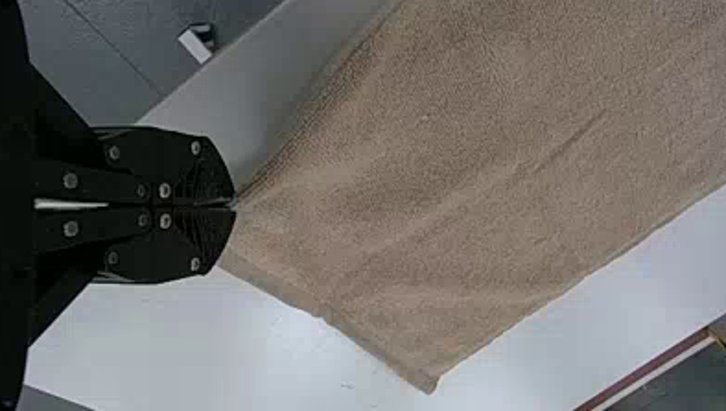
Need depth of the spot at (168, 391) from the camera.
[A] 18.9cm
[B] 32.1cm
B
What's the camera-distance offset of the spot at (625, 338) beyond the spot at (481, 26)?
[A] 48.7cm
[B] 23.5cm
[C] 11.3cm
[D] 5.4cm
B
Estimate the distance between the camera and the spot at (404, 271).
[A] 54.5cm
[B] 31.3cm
B
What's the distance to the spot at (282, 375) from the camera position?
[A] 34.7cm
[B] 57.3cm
A
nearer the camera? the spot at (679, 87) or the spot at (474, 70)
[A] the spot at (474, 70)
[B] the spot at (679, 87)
A
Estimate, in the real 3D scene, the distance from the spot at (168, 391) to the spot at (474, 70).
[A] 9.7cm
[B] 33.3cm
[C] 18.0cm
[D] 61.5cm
B
